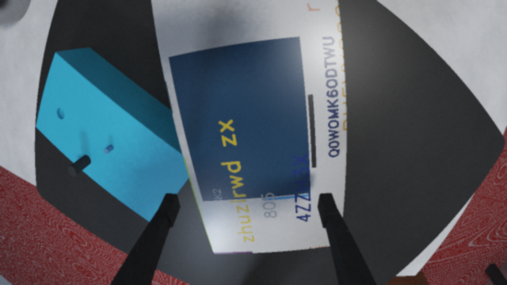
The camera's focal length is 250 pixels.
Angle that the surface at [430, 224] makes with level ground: 0 degrees
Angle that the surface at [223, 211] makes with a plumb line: 90 degrees
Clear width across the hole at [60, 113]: 1.1 centimetres
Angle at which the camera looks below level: 67 degrees
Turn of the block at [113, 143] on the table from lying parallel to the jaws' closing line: 39 degrees
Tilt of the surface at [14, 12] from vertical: 5 degrees
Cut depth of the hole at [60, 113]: 0.5 centimetres
